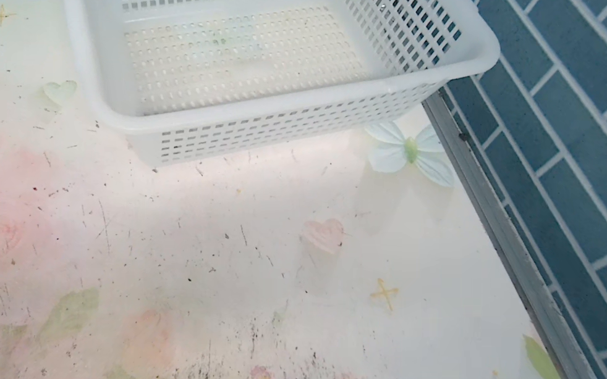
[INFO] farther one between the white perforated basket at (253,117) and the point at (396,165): point at (396,165)
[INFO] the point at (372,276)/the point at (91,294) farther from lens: point at (372,276)
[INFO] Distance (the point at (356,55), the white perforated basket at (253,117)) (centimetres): 24.8
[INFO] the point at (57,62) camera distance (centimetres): 40.7
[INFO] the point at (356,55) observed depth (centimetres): 51.5
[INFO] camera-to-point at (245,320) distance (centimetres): 33.1
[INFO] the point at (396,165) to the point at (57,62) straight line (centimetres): 37.0
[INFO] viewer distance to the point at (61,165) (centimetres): 35.1
